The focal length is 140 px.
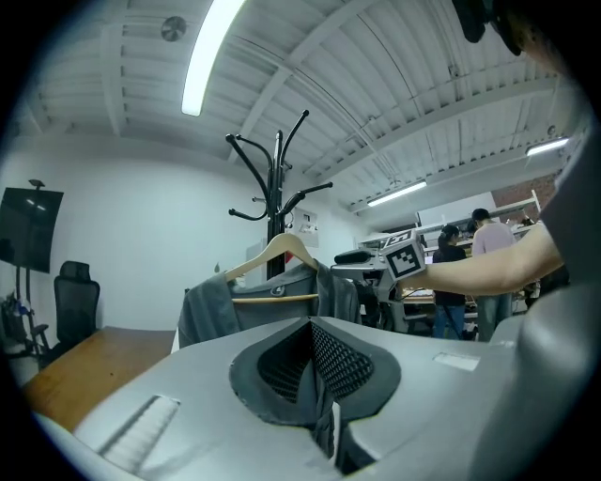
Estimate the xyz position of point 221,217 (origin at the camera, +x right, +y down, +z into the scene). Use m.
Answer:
(-0.968, -0.289, 1.531)

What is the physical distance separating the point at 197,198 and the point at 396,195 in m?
2.97

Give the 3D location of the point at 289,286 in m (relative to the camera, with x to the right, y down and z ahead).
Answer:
(-0.032, 0.107, 0.334)

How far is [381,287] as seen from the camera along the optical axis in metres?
0.25

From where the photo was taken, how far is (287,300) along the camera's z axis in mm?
313

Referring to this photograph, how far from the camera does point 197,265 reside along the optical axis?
127.7cm

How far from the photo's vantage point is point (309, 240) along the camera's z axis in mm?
2105

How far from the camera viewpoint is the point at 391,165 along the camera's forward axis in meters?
2.00

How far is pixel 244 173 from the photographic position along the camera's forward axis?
1.81 metres

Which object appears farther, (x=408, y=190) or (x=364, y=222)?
(x=364, y=222)

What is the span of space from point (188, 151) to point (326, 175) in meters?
2.05

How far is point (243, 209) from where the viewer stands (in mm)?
1733

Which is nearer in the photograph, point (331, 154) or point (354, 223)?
point (331, 154)

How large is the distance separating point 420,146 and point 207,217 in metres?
3.06

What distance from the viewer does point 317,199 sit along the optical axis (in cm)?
240.3

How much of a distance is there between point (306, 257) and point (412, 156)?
2.65 m

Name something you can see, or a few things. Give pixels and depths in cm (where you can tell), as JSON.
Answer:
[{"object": "hanger", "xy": [284, 241]}, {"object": "coat rack", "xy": [274, 178], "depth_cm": 41.7}, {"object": "garment", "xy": [210, 311]}]

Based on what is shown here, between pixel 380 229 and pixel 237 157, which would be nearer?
pixel 237 157
